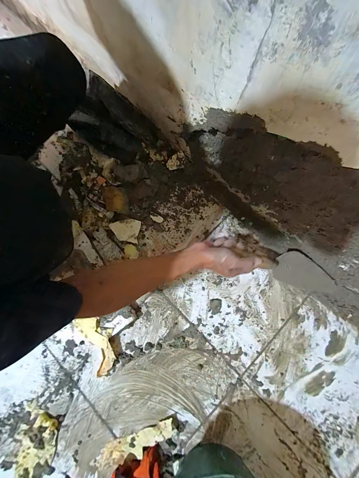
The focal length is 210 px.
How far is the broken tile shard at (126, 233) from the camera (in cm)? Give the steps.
Edge pixels: (108, 226), (140, 226)
Actual size ≈ 9.1 cm
Size in the image = 140 - 108 = 32 px
Distance = focal length · actual size / size in the image = 210 · 9.1 / 32 = 59.7 cm
